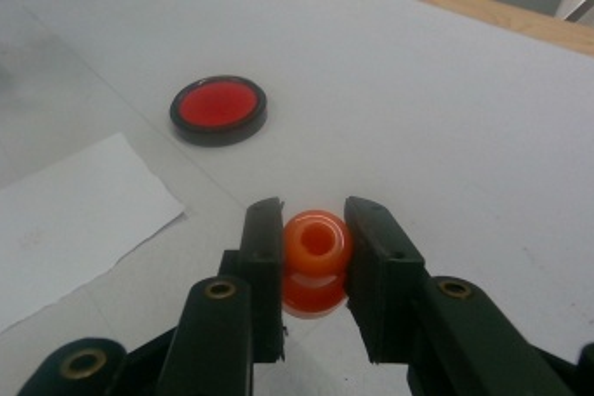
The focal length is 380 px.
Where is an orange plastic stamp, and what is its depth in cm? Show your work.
Position in the image: (318, 242)
Edge pixels: (317, 211), (317, 316)
Apparent size = 316 - 211 = 105 px
Actual size ≈ 2.8 cm
Depth = focal length * actual size / apparent size = 380 * 2.8 / 105 = 10.1 cm
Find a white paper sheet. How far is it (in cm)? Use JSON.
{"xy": [21, 247], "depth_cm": 21.2}
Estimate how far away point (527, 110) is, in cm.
26.1
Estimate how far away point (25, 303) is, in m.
0.190
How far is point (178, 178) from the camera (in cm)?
24.1
